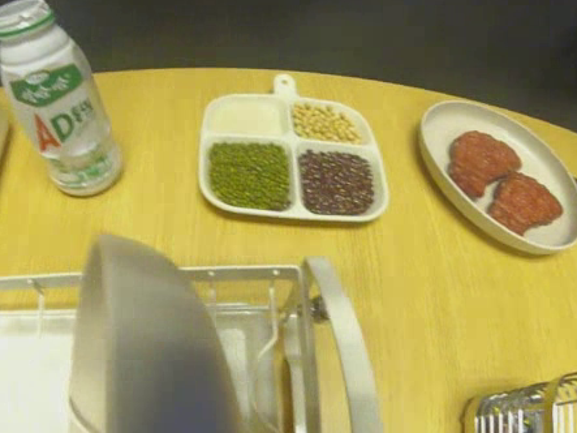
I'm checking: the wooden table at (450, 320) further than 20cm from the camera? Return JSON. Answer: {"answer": true}
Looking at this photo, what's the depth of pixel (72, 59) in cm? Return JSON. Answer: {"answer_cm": 22.2}
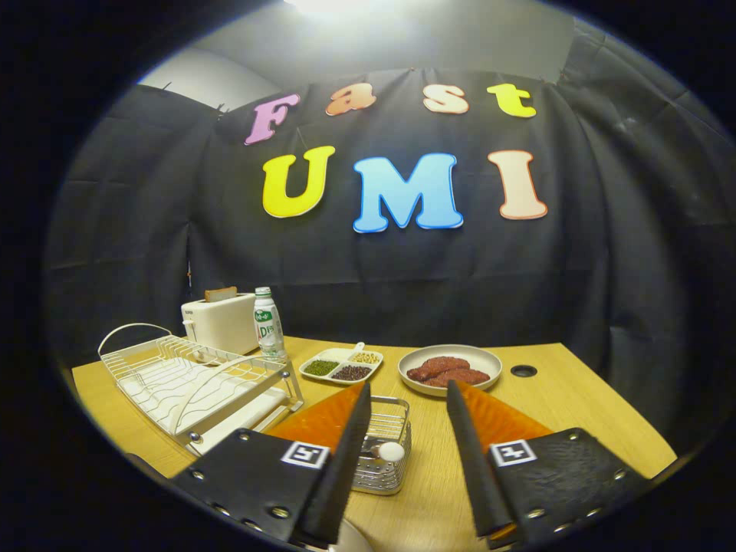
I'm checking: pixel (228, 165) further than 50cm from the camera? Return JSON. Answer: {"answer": true}
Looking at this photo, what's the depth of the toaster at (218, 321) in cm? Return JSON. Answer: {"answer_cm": 49.4}
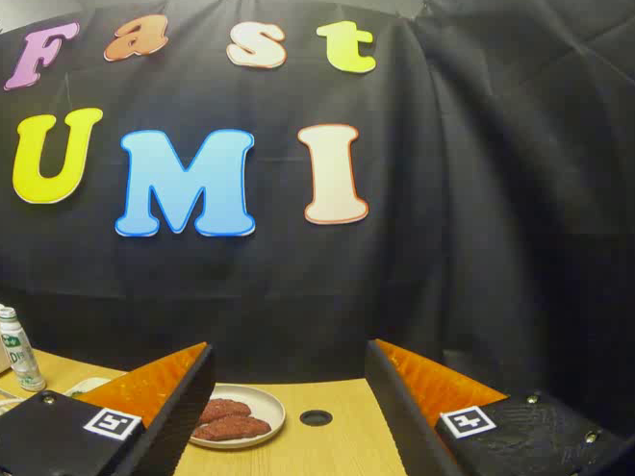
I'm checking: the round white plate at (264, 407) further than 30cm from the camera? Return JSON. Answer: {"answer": true}
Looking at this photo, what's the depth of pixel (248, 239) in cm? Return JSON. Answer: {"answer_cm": 73.2}
